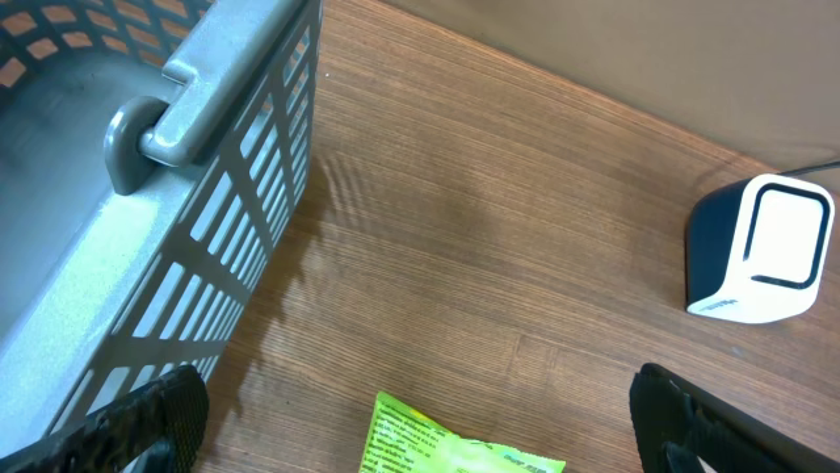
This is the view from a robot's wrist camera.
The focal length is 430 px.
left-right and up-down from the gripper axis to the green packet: 0.007 meters to the left, then 0.201 meters down.
